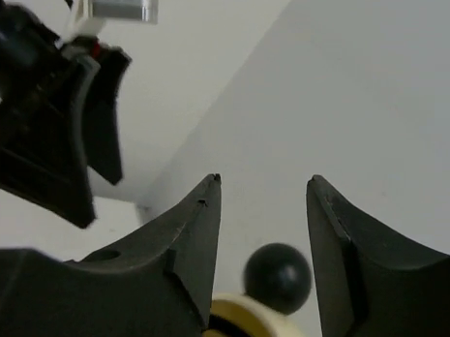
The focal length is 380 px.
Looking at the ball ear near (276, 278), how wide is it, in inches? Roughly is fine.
About 3 in.

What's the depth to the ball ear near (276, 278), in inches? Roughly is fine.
About 15 in.

